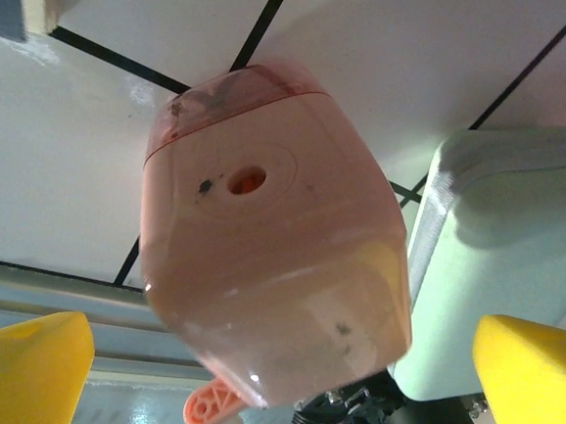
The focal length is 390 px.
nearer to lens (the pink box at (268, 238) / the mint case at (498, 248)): pink box
